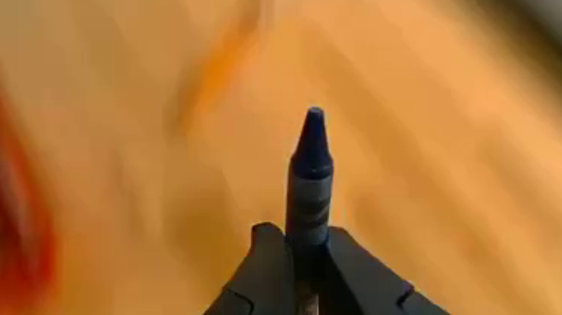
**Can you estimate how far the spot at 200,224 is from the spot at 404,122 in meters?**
0.139 m

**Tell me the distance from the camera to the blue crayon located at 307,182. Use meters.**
0.088 m

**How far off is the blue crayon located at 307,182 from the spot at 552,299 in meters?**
0.235 m

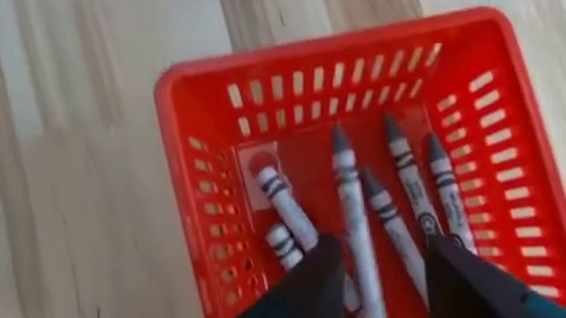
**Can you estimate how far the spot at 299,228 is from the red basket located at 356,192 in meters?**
0.027 m

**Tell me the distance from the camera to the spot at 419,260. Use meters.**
0.170 m

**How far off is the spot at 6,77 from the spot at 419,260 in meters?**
0.179 m

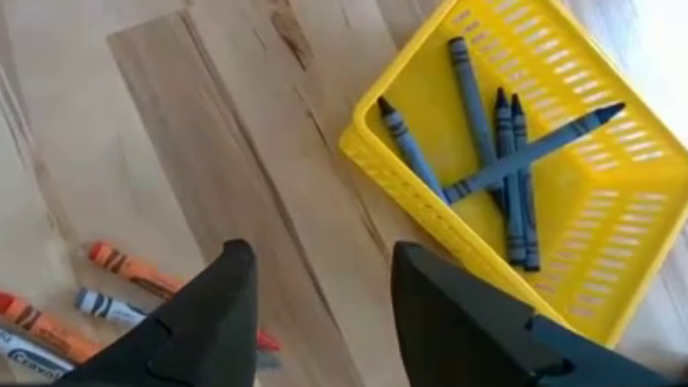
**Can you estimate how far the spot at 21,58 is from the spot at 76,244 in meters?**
0.081 m

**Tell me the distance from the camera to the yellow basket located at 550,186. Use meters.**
0.321 m

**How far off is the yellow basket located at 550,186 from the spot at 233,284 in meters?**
0.271 m

